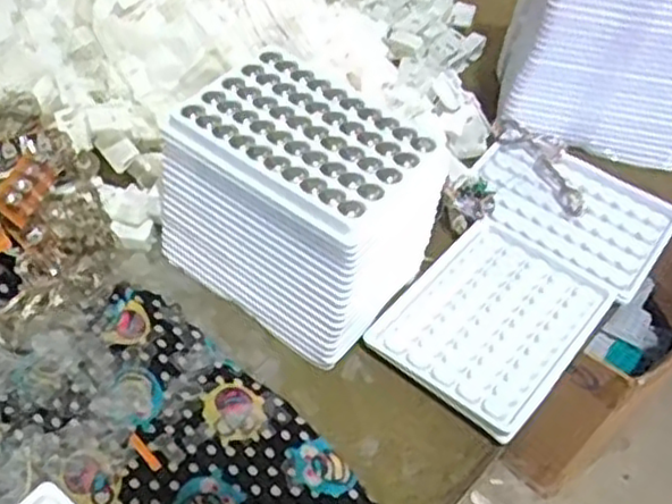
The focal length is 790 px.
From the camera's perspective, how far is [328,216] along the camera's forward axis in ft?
1.240

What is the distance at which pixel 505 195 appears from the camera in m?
0.538

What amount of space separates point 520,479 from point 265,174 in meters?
0.905

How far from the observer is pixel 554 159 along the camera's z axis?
558 millimetres

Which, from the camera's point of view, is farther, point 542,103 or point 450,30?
point 450,30

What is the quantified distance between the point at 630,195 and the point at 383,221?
23.1 centimetres

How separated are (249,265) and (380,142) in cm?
9.8

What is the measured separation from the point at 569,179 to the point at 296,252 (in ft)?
0.761

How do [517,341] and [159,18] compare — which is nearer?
[517,341]

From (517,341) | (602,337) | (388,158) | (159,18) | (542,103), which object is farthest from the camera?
(602,337)

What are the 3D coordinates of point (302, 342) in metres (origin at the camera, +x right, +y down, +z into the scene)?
(-0.019, 0.050, 0.439)

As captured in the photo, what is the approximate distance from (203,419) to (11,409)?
9.7 cm

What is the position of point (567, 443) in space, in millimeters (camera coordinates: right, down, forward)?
(307, 254, 1072)

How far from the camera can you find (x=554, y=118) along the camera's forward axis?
0.568 meters

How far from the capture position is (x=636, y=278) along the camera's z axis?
0.497m

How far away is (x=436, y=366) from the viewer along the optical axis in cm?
43.6

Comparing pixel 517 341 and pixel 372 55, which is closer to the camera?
pixel 517 341

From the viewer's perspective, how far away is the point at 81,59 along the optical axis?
0.499 meters

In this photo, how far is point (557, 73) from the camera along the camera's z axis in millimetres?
545

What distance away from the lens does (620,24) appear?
0.511 m

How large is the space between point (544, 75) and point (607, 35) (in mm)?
47

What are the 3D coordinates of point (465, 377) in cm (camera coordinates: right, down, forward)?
(7.0, 6.8, 43.3)

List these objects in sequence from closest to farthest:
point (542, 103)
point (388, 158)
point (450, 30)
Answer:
point (388, 158) < point (542, 103) < point (450, 30)
